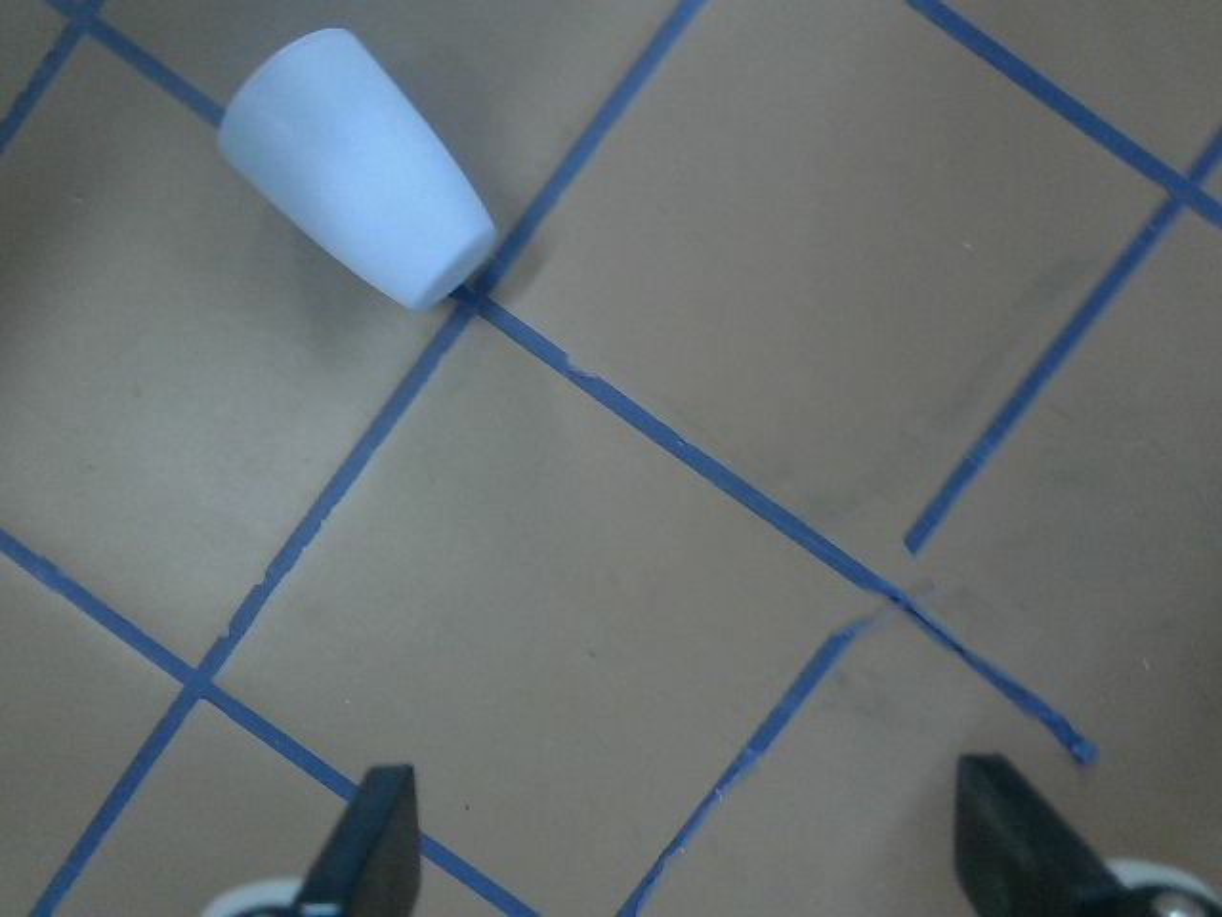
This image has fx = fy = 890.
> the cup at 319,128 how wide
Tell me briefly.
Around 6.9 cm, I'd say.
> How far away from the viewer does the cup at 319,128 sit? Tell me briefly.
It's roughly 36.3 cm from the lens.
